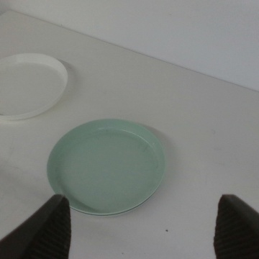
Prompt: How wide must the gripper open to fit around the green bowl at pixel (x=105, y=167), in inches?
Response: About 7.2in.

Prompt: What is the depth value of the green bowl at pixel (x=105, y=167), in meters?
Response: About 0.517m.

